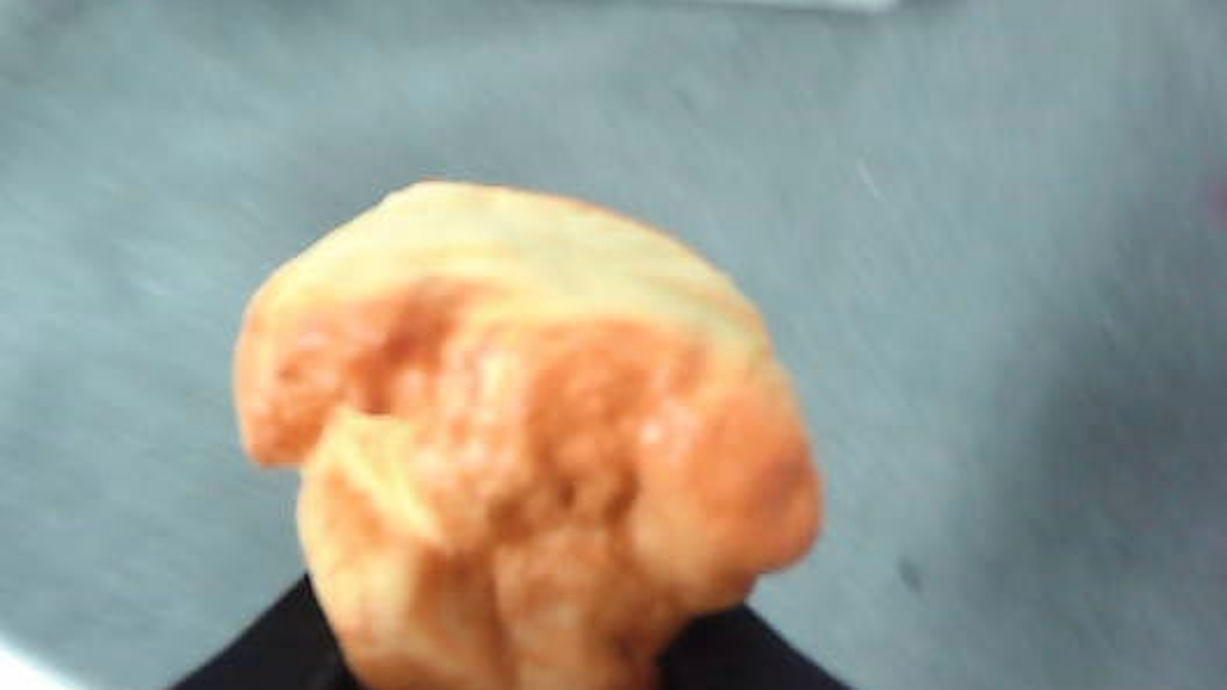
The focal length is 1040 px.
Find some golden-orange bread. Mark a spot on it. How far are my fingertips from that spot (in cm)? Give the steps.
Where the fingertips would meet: at (510, 524), depth ≈ 12.3 cm
Golden-orange bread: at (533, 410), depth ≈ 7.7 cm
Forward = object depth - fingertip depth = 7.7 - 12.3 = -4.6 cm
Right of the fingertips ≈ 0.1 cm
Down from the fingertips ≈ -2.0 cm
Total distance = sqrt(forward^2 + right^2 + down^2) = sqrt((-4.6)^2 + 0.1^2 + (-2.0)^2) = 5.0 cm
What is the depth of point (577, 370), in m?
0.078
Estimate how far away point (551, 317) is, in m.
0.080
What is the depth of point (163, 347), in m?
0.410
